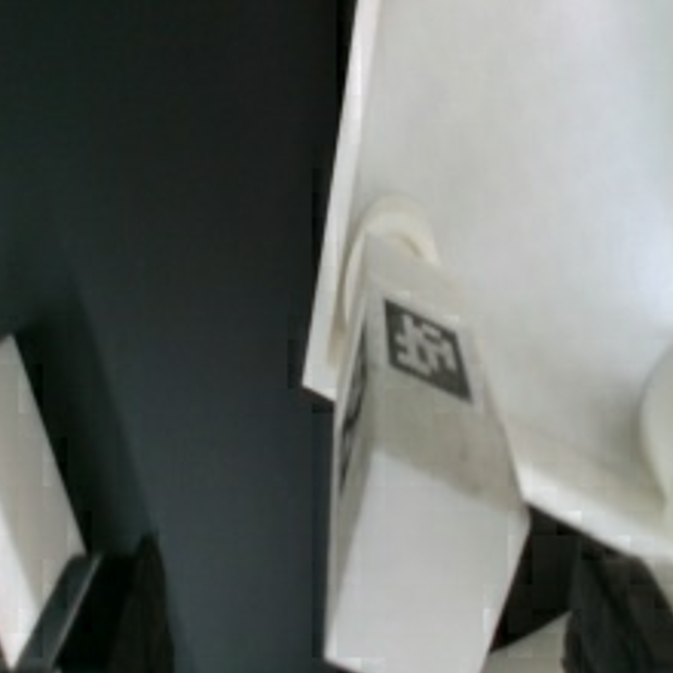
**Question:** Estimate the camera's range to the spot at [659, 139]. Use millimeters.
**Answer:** 168 millimeters.

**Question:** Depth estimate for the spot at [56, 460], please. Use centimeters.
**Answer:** 21.9 centimeters.

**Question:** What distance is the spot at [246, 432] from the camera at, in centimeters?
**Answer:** 20.8 centimeters.

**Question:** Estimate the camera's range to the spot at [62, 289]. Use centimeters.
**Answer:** 20.5 centimeters.

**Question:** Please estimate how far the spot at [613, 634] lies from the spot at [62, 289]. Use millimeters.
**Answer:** 209 millimeters.

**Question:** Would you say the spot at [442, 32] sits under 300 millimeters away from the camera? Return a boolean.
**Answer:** True

